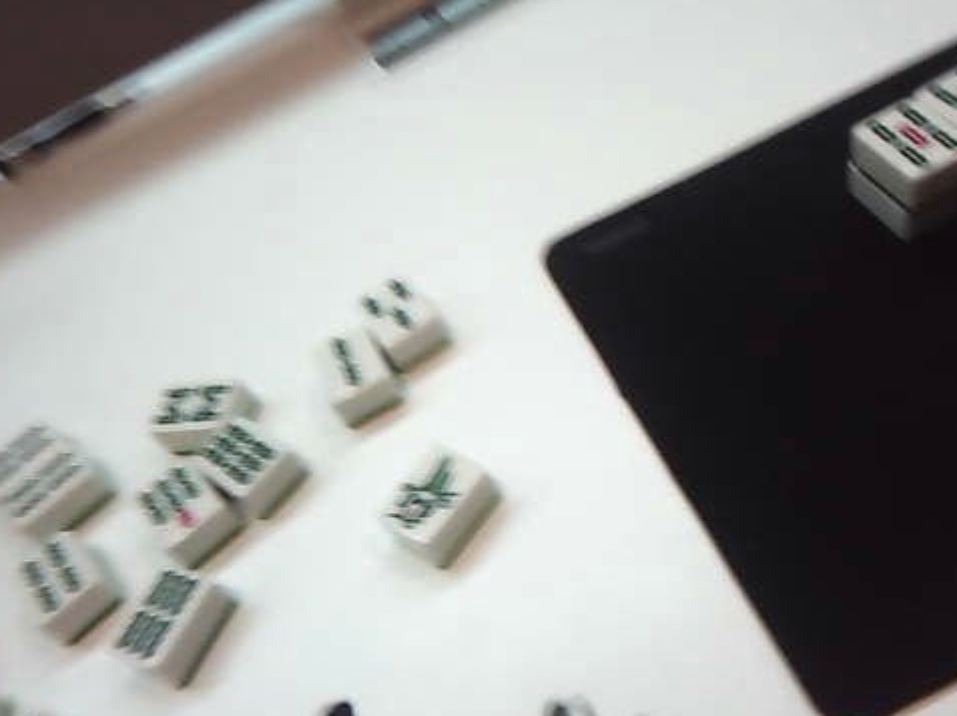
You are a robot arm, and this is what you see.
### Is the loose tiles at [181, 492]'s pixel x-coordinate greater than half the image width? Format: JSON
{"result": "no"}

### To centre the loose tiles at [181, 492], which direction would be productive to pan, left or right? Format: JSON
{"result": "left"}

